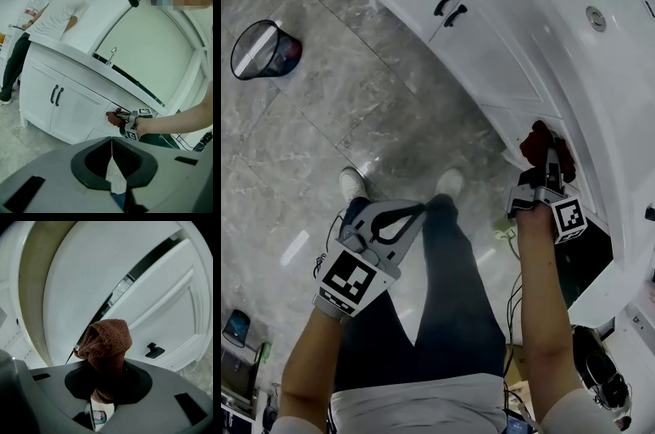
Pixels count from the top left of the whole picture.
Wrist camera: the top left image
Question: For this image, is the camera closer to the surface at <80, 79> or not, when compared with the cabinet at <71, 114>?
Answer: yes

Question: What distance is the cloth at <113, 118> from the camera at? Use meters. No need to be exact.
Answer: 0.39 meters

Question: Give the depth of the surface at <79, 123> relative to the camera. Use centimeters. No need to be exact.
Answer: 45 centimeters

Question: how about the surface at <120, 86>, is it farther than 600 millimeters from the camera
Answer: no

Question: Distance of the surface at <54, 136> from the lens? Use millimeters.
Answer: 497 millimeters

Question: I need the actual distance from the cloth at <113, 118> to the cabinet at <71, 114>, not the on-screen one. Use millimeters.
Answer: 257 millimeters

